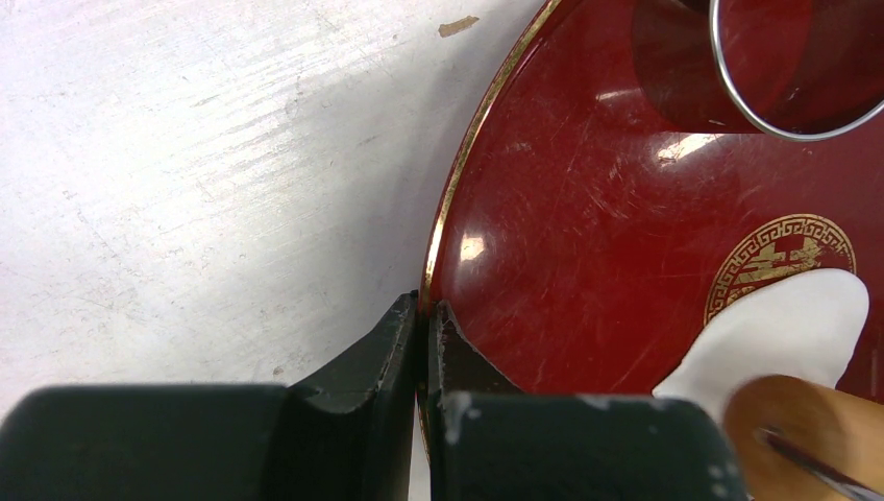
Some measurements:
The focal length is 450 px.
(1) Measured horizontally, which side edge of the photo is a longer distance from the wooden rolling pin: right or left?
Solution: left
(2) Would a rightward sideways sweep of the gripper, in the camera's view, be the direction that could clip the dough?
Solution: yes
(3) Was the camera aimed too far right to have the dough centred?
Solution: no
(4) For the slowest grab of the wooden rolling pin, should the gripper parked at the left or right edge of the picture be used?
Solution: left
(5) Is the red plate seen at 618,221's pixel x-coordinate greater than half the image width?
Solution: yes
